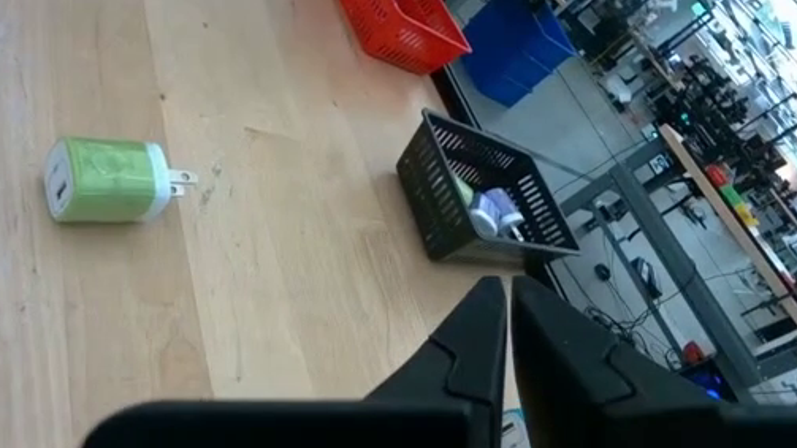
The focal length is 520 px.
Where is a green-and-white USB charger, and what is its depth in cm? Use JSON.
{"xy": [113, 182], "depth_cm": 19.3}
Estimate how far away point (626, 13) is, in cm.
440.5
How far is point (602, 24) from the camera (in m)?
4.57
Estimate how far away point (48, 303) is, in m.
0.18
